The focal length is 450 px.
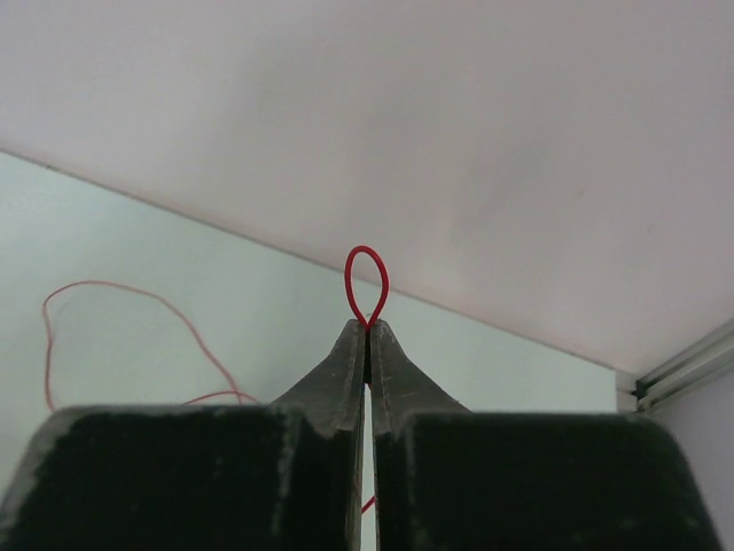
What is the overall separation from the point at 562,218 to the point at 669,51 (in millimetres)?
169

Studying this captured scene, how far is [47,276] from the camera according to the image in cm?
53.6

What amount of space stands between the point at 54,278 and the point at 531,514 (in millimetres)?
643

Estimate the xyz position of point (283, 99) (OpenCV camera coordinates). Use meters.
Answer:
(-0.088, -0.177, 0.442)

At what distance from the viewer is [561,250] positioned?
0.481m

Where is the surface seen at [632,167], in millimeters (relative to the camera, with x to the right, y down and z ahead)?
(228, -98, 390)

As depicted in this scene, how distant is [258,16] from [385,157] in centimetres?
17.0

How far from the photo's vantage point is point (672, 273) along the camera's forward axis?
46.1 cm

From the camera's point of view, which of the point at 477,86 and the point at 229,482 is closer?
the point at 229,482

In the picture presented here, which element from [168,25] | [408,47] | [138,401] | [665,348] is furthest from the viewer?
[665,348]

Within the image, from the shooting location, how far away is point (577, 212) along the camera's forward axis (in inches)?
17.32

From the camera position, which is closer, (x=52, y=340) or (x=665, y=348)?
(x=52, y=340)

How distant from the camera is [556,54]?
341 mm

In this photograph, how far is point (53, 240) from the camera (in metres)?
0.566

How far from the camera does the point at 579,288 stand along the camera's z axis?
1.686 feet

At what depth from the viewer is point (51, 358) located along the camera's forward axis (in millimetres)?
480

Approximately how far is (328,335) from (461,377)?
0.169 metres

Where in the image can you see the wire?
(364, 250)
